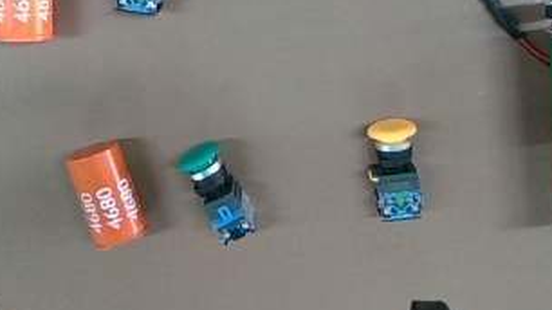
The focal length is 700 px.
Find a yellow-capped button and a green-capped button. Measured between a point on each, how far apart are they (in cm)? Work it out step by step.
Yellow-capped button: pixel (394, 130), depth: about 55.9 cm
Green-capped button: pixel (201, 157), depth: about 56.4 cm
Offset in the image plane: about 15.6 cm
Depth offset = 56.4 - 55.9 = 0.5 cm
Distance = sqrt(offset in the image plane^2 + depth offset^2) = sqrt(15.6^2 + 0.5^2) = 15.6 cm
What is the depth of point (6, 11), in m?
0.542
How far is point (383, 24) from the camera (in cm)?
56.9
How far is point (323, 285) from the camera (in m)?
0.609
